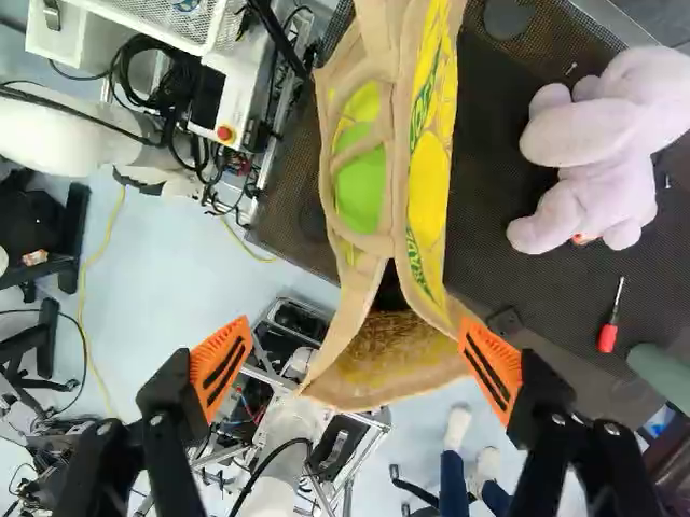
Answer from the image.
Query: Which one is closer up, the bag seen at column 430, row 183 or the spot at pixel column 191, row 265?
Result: the bag seen at column 430, row 183
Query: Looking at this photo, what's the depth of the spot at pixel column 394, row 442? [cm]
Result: 149.5 centimetres
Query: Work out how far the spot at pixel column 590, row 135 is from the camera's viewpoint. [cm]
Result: 31.4 centimetres
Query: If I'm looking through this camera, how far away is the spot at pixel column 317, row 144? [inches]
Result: 18.3 inches
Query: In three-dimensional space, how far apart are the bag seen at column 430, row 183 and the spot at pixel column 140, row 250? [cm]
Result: 141.9 centimetres
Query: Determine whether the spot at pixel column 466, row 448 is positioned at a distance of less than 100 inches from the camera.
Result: yes
